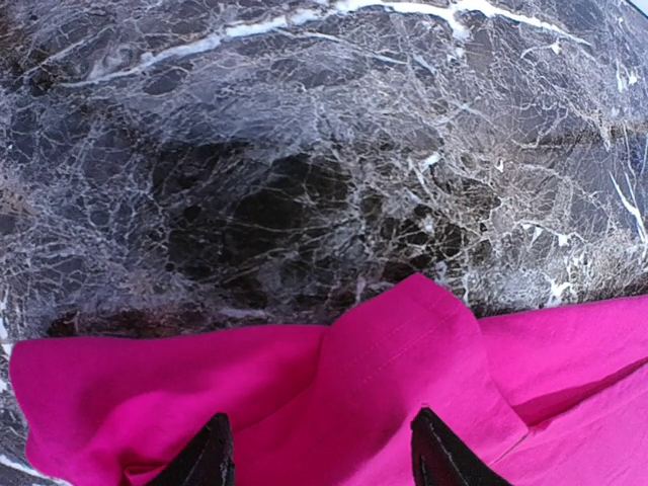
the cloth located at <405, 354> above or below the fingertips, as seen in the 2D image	above
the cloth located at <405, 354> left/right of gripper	right
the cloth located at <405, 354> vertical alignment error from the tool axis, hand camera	up 0.3 in
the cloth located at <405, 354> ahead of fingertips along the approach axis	0.9 in
